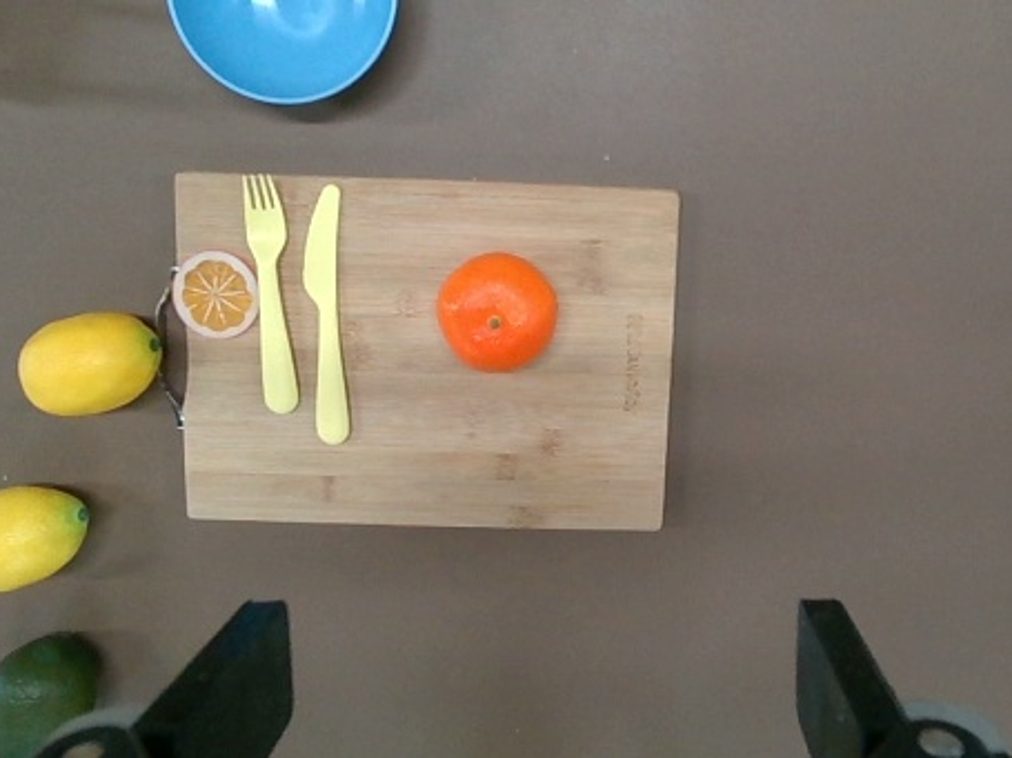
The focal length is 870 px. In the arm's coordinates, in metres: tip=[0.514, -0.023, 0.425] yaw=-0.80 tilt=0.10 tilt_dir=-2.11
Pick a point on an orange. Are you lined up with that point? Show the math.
Orange: at (497, 307)
Spot straight below the gripper: (569, 273)
Offset right in the image ≈ -0.044 m
Offset up in the image ≈ -0.011 m
Image right, in the arm's axes = (cos(yaw), sin(yaw)) = (cos(-0.80), sin(-0.80)) = (0.697, -0.717)
Image up, in the arm's axes = (-sin(yaw), cos(yaw)) = (0.717, 0.697)
Move = offset right × image right + offset up × image up = -0.044 × (0.697, -0.717) + (-0.011) × (0.717, 0.697) = (-0.039, 0.024) m
New position = tip + move = (0.514, -0.023) + (-0.039, 0.024) = (0.475, 0.001) m
Distance to move = √((-0.039)² + 0.024²) = 0.046 m
Lined up (within 0.02 m)? 0.046 ≥ 0.02, so no
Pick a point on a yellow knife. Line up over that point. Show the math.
Yellow knife: at (319, 263)
Spot straight below the gripper: (569, 273)
Offset right in the image ≈ -0.165 m
Offset up in the image ≈ 0.011 m
Image right, in the arm's axes = (cos(yaw), sin(yaw)) = (cos(-0.80), sin(-0.80)) = (0.697, -0.717)
Image up, in the arm's axes = (-sin(yaw), cos(yaw)) = (0.717, 0.697)
Move = offset right × image right + offset up × image up = -0.165 × (0.697, -0.717) + 0.011 × (0.717, 0.697) = (-0.107, 0.126) m
New position = tip + move = (0.514, -0.023) + (-0.107, 0.126) = (0.407, 0.103) m
Distance to move = √((-0.107)² + 0.126²) = 0.165 m
Lined up before moving (within 0.02 m)? 0.165 ≥ 0.02, so no
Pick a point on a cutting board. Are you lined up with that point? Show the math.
Cutting board: at (546, 445)
Spot straight below the gripper: (569, 273)
Offset right in the image ≈ -0.019 m
Offset up in the image ≈ -0.119 m
Image right, in the arm's axes = (cos(yaw), sin(yaw)) = (cos(-0.80), sin(-0.80)) = (0.697, -0.717)
Image up, in the arm's axes = (-sin(yaw), cos(yaw)) = (0.717, 0.697)
Move = offset right × image right + offset up × image up = -0.019 × (0.697, -0.717) + (-0.119) × (0.717, 0.697) = (-0.099, -0.069) m
New position = tip + move = (0.514, -0.023) + (-0.099, -0.069) = (0.415, -0.092) m
Distance to move = √((-0.099)² + (-0.069)²) = 0.121 m
Lined up (within 0.02 m)? 0.121 ≥ 0.02, so no
